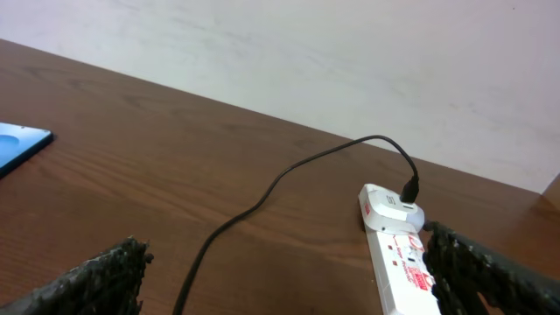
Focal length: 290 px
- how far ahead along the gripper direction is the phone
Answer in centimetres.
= 25.1
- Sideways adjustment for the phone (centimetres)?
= 31.6 left
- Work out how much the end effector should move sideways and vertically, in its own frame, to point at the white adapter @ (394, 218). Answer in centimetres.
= 13.4 right / 13.1 down
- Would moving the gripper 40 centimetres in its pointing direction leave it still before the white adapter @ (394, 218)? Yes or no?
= no
